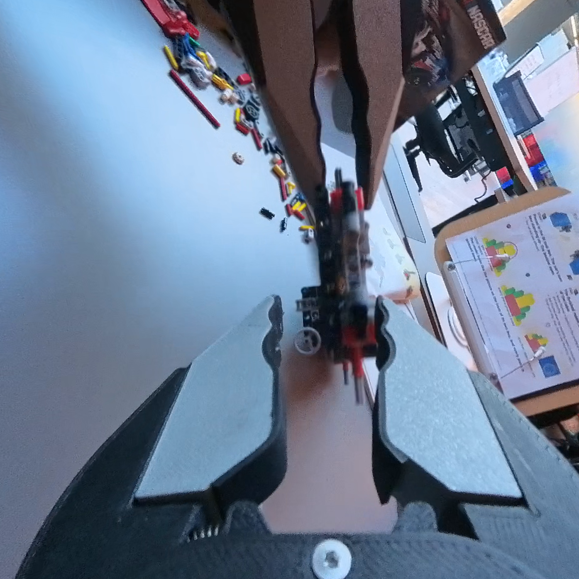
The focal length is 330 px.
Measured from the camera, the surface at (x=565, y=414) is 1426 mm away.
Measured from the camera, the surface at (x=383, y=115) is 176 mm away.
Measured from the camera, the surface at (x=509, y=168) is 1722 mm away.
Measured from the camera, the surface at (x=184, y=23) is 421 mm away.
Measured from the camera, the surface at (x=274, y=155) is 444 mm away.
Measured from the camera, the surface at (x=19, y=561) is 162 mm away.
